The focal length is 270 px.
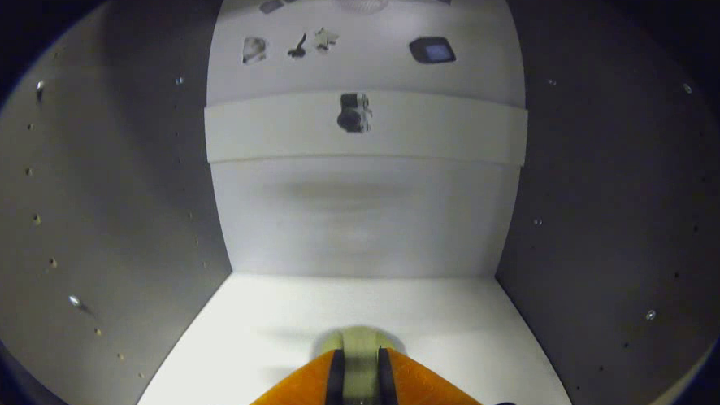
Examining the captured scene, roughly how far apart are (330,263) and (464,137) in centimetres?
20.5

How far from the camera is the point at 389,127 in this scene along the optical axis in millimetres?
232

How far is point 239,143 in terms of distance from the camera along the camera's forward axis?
242mm

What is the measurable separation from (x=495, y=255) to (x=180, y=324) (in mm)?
350

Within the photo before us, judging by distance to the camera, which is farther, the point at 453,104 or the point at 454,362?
the point at 453,104

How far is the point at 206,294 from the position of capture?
9.56 inches

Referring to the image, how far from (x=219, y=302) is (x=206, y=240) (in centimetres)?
8.1

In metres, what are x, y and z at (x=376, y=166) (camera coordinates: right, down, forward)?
(0.015, -0.039, 0.245)

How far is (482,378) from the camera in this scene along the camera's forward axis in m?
0.149

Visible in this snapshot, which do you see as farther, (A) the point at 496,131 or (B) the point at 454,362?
(A) the point at 496,131

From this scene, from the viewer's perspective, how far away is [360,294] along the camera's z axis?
266mm

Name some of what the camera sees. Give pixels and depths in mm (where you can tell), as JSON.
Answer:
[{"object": "white cabinet", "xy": [102, 204]}, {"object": "plain back wall", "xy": [362, 216], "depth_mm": 265}, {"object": "cabinet floor", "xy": [453, 318], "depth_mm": 225}]

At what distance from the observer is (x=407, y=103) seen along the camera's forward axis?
0.223 m

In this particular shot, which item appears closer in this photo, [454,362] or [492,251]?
[454,362]

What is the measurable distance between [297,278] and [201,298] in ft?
0.381

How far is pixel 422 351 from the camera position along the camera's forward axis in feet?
0.609

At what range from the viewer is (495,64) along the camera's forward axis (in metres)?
0.201

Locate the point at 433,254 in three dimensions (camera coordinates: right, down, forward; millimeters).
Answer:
(81, 63, 278)
